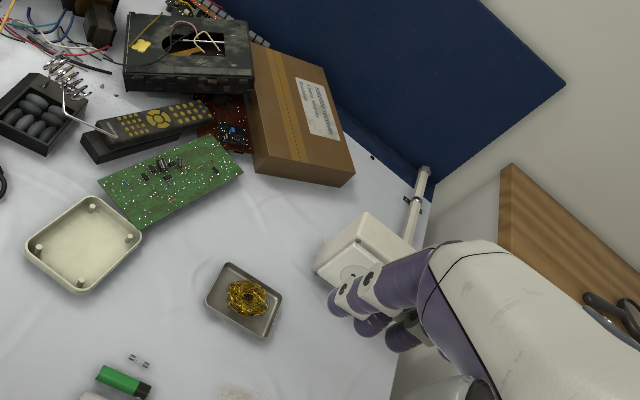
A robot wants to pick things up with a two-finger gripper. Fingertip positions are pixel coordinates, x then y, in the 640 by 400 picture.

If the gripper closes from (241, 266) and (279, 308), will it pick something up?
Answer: No

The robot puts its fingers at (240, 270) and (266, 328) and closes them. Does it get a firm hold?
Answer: Yes

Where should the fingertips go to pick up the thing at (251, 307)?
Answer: [[224, 279], [262, 325]]

